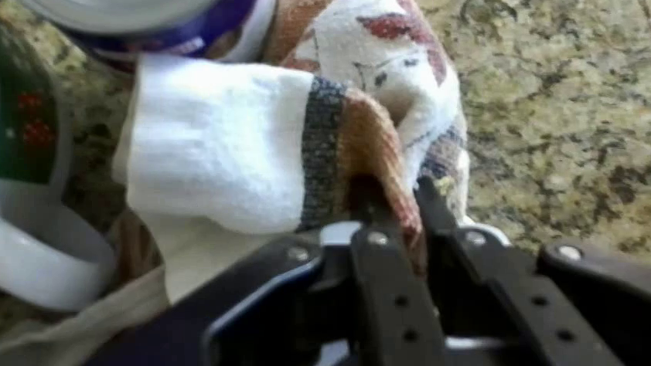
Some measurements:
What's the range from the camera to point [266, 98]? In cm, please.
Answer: approx. 15.0 cm
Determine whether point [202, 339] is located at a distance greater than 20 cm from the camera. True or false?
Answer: false
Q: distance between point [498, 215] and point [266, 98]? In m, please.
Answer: approx. 0.136 m
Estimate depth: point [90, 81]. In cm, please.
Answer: approx. 24.4 cm
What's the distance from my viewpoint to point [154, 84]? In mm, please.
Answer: approx. 146 mm
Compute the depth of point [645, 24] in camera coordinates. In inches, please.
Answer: approx. 10.2 in
